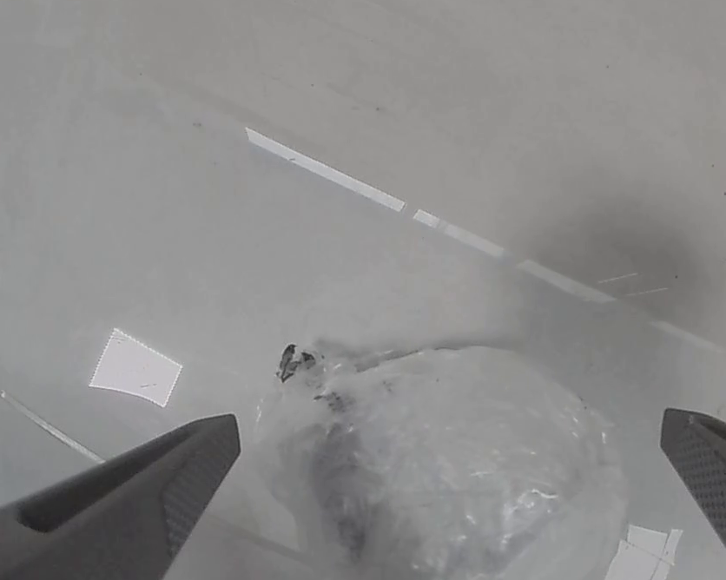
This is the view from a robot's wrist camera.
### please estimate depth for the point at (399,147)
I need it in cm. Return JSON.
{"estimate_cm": 15.1}

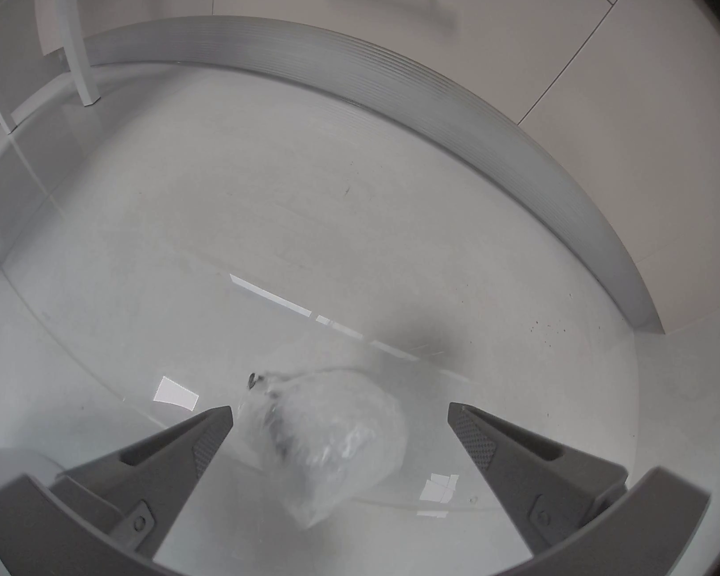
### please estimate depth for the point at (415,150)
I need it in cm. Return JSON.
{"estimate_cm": 31.6}

